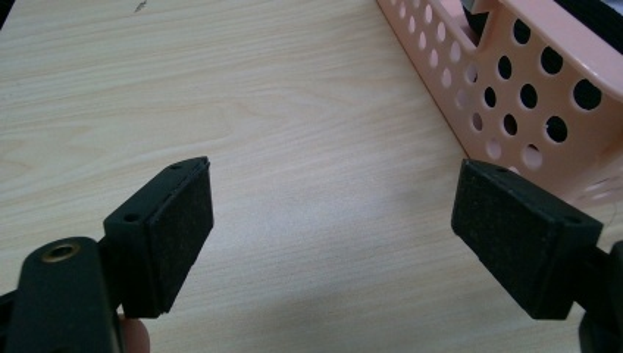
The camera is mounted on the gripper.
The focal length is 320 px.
(1) What's the distance from my viewpoint to the pink basket at pixel x=529, y=88? Use cm. Format: JSON
Solution: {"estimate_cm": 11.8}
(2) I'd like the distance from the camera to the point at x=250, y=18. Use cm. Format: JSON
Solution: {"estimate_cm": 24.0}
(3) Tell me the distance between the camera and the point at x=570, y=86. Use cm. Format: JSON
Solution: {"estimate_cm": 9.8}
(4) Compared with the point at x=265, y=140, is the point at x=479, y=144 closer to the camera? Format: JSON
Solution: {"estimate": true}
(5) Distance of the point at x=379, y=112 from the lens? Use cm. Format: JSON
Solution: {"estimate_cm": 18.7}
(6) From where this photo was taken, how far away is the point at x=229, y=96? Use cm. Format: JSON
Solution: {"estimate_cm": 20.1}
